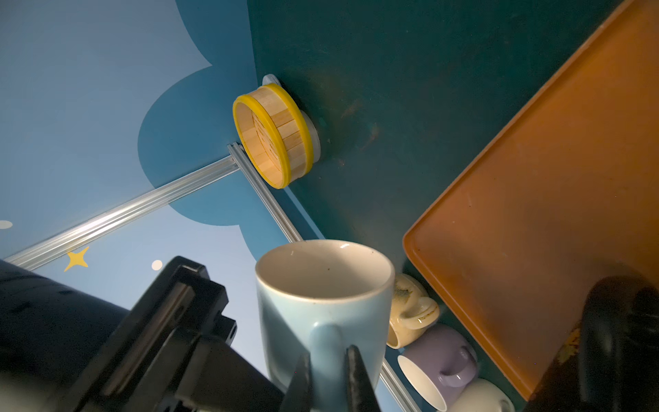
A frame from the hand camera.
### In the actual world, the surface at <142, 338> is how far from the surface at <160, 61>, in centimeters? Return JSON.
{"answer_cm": 49.5}

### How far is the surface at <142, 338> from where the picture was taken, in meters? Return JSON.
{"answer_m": 0.097}

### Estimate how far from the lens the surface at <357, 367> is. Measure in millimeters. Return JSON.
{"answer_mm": 78}

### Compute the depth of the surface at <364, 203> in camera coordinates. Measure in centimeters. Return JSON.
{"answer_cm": 40.7}

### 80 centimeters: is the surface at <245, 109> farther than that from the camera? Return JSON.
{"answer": false}

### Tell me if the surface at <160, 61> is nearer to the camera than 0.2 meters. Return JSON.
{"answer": false}

